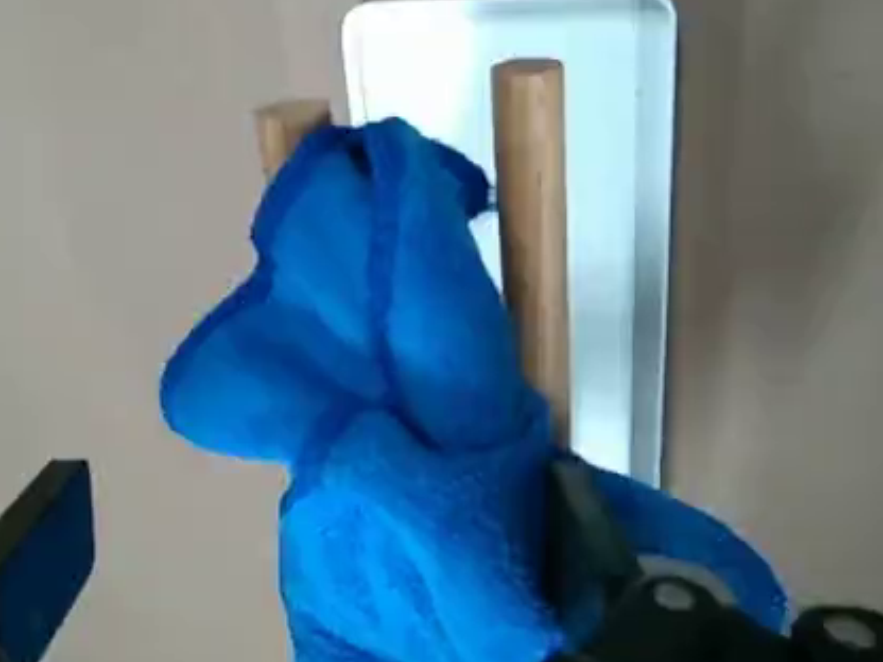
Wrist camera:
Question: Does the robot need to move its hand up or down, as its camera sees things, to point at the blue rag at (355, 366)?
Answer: up

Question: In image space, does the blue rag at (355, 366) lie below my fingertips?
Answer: no

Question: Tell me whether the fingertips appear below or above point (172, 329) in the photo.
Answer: below

